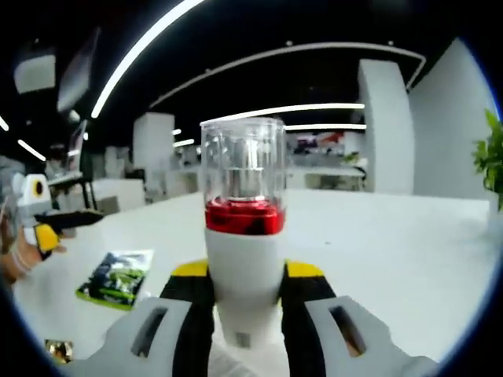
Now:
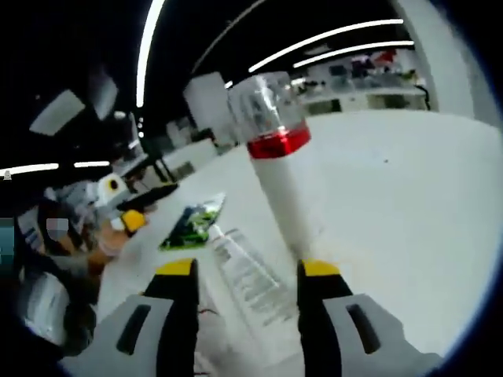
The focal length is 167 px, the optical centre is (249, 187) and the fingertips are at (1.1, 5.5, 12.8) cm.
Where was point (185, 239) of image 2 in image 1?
[106, 295]
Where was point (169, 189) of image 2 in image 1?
[93, 219]
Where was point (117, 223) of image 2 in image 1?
[30, 234]
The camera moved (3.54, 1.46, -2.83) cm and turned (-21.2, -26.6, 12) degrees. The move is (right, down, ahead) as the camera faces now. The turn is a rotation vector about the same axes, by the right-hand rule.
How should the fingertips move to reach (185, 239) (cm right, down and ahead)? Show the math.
Same point in image 1: (106, 295)
Lens distortion: too large to triangulate
Depth: about 28.2 cm
Right of the camera: about -11.8 cm
Down from the camera: about 9.6 cm
Offset = (right, down, depth) - fingertips = (-11.8, 9.6, 28.2) - (1.1, 5.5, 12.8) = (-12.9, 4.1, 15.4) cm
If I closed now, would that point be between the fingertips? no
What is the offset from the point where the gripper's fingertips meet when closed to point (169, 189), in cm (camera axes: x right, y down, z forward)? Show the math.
Same point in image 1: (93, 219)
Lens distortion: too large to triangulate
Depth: about 32.1 cm
Right of the camera: about -16.6 cm
Down from the camera: about 0.4 cm
Offset = (right, down, depth) - fingertips = (-16.6, 0.4, 32.1) - (1.1, 5.5, 12.8) = (-17.7, -5.1, 19.3) cm
If I closed now, would that point be between the fingertips? no
